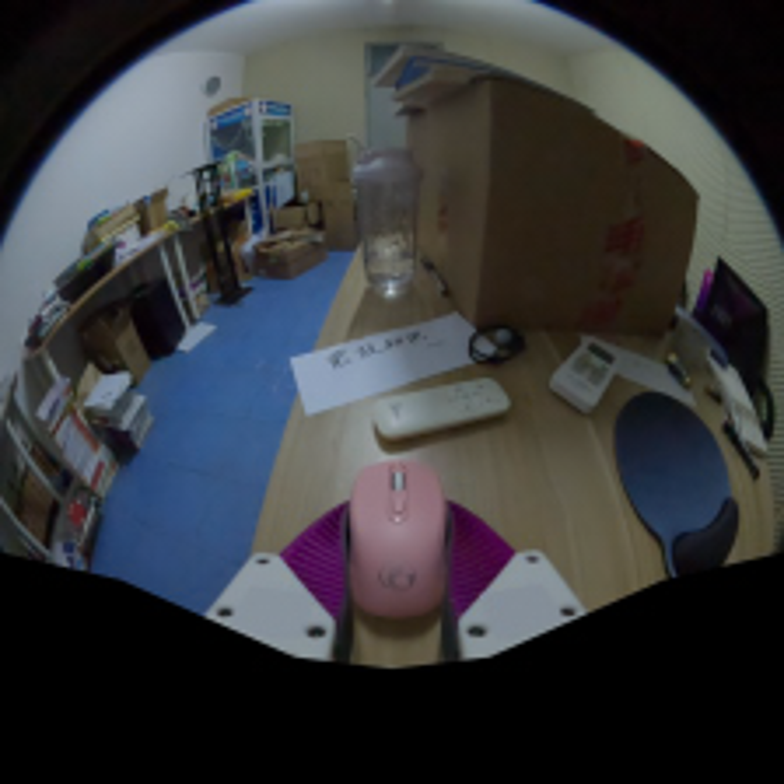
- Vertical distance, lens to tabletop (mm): 204
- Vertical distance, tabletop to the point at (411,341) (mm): 0
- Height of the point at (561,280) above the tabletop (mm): 78
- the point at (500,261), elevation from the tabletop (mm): 93
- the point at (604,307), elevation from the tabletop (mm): 44
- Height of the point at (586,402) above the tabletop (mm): 16
